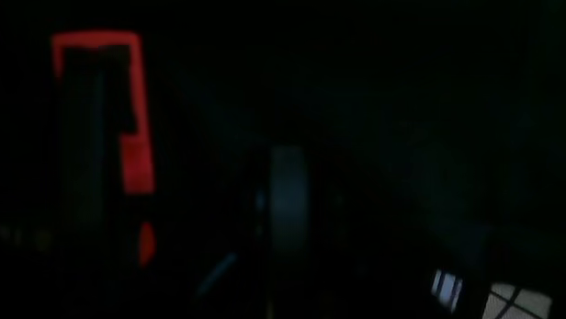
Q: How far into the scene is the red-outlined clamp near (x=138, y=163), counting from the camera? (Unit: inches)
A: Looking through the camera, the red-outlined clamp near (x=138, y=163) is about 6.8 inches away.
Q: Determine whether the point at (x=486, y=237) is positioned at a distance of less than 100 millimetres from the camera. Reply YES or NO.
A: NO
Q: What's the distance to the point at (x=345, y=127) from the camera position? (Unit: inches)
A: The point at (x=345, y=127) appears at a camera distance of 7.1 inches.
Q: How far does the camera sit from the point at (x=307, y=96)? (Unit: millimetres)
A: The point at (x=307, y=96) sits 179 millimetres from the camera.
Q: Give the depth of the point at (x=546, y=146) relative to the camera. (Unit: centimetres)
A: The distance between the lens and the point at (x=546, y=146) is 18.3 centimetres.
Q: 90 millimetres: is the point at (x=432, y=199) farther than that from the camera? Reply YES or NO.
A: YES
